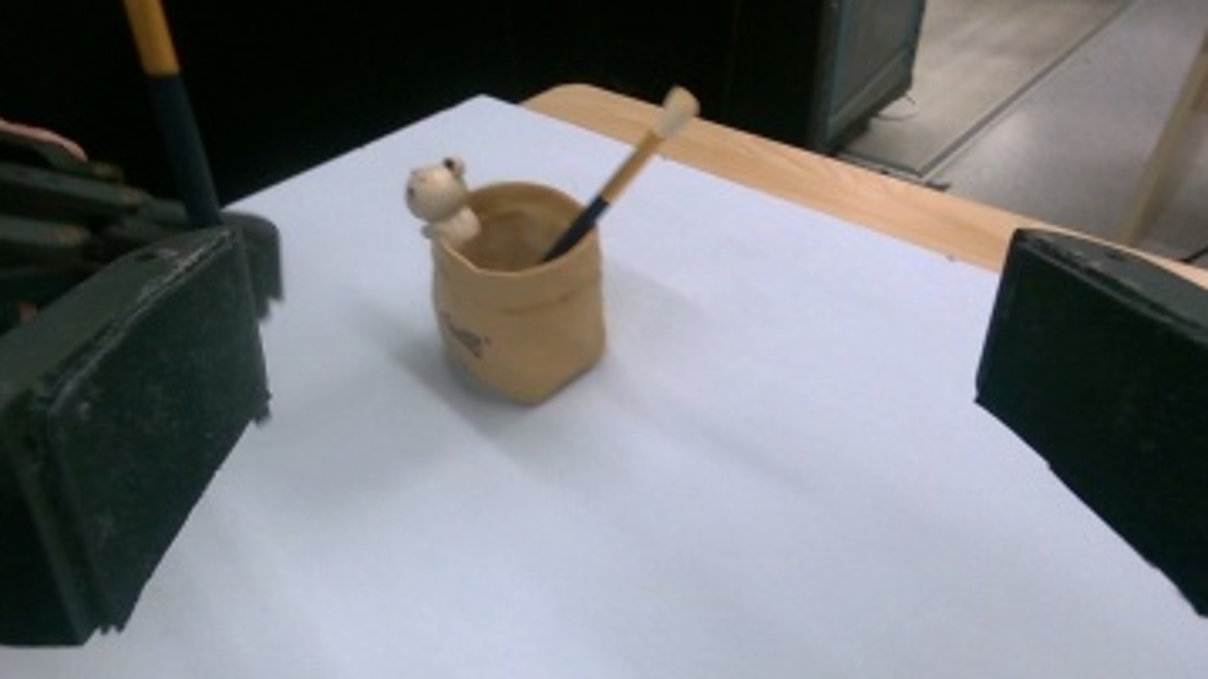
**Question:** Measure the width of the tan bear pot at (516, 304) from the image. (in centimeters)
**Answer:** around 7.3 centimetres

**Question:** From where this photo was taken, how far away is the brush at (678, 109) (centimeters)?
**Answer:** around 28.0 centimetres

